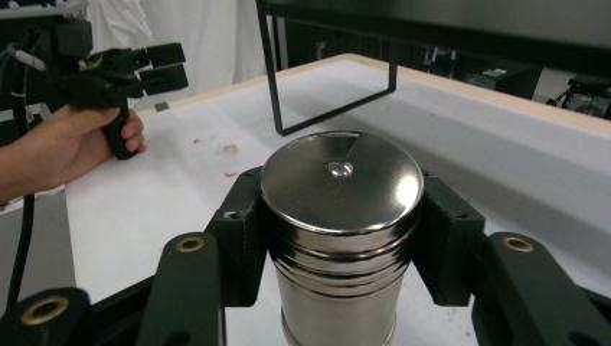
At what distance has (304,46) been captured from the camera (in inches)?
78.37

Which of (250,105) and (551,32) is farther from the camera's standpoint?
(250,105)

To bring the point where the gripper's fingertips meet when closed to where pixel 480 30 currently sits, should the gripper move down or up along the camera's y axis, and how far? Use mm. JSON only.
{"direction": "up", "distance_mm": 81}

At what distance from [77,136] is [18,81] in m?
0.07

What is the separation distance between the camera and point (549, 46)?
5.61 inches

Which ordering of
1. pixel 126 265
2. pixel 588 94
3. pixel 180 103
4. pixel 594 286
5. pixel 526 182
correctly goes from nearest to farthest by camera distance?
pixel 594 286 → pixel 126 265 → pixel 526 182 → pixel 180 103 → pixel 588 94

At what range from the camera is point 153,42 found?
144.9cm

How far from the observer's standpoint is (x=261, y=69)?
180.3 centimetres

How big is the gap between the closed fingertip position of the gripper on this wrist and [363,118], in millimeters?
318

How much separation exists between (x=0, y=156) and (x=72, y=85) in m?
0.10

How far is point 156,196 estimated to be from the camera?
1.006 ft

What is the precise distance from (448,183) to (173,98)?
63.88 inches

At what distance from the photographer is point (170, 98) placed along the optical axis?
1624mm

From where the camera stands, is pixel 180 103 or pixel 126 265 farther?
pixel 180 103

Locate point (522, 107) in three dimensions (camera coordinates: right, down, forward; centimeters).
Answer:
(29.9, -8.9, 42.8)

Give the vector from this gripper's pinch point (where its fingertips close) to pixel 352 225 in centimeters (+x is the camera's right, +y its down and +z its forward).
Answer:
(0.0, 0.4, -5.2)

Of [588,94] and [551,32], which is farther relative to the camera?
[588,94]

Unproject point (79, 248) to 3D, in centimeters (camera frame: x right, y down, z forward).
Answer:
(-18.7, 6.4, 25.7)

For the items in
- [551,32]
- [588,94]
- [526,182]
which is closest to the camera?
[551,32]

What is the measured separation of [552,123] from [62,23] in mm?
525

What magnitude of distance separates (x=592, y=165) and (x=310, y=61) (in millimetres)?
1918

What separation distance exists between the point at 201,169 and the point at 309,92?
0.23 meters

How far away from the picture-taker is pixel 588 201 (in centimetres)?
26.3

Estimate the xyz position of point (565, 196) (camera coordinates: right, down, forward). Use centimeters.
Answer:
(22.5, 2.2, 26.9)

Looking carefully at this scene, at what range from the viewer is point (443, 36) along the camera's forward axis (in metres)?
0.18

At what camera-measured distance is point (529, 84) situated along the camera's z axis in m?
1.54

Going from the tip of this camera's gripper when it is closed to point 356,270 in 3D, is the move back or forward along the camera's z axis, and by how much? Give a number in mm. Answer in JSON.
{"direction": "back", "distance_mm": 49}
